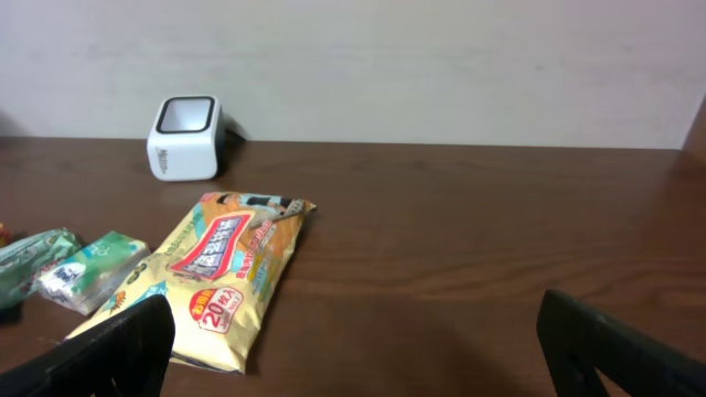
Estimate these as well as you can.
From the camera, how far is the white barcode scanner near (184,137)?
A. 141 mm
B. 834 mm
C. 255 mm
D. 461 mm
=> D
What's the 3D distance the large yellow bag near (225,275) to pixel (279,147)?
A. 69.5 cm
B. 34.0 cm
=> B
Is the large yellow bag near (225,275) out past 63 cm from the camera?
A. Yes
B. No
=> B
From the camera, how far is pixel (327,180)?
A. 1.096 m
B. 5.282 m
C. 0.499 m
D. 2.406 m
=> C
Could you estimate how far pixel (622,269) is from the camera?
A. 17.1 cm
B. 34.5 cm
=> B
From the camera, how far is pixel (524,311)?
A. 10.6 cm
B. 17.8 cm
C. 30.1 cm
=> C
